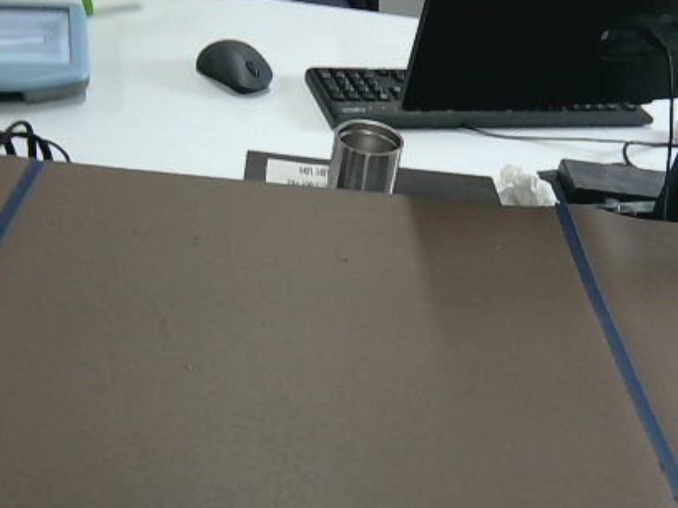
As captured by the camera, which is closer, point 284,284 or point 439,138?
point 284,284

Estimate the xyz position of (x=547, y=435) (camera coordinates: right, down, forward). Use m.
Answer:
(0.116, 0.101, 0.423)

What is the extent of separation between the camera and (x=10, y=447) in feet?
1.22

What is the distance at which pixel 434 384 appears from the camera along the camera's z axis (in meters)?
0.44

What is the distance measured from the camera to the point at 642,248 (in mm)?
587

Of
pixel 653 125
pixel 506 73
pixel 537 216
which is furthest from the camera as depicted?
pixel 653 125

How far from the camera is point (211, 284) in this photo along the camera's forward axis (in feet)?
1.59

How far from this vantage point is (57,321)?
1.451 feet

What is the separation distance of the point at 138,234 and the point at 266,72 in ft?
1.55

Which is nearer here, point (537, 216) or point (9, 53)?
point (537, 216)

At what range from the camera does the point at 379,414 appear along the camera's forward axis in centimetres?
41.9

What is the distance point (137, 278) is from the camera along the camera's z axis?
0.48 metres

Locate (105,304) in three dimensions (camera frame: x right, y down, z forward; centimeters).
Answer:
(-13.7, 3.0, 45.7)

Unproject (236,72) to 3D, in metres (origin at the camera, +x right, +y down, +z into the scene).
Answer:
(-0.122, -0.217, 0.922)

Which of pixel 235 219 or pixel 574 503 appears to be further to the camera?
pixel 235 219

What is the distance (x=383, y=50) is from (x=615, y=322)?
0.69 m

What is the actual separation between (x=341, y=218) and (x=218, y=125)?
34.2 centimetres

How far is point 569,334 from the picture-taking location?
0.49 m

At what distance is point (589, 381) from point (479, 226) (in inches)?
6.26

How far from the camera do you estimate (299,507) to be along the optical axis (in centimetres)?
36.5

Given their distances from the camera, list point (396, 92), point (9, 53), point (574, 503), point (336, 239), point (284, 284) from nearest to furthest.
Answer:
1. point (574, 503)
2. point (284, 284)
3. point (336, 239)
4. point (9, 53)
5. point (396, 92)

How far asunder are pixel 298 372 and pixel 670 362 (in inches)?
9.48

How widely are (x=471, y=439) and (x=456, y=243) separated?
0.595 ft
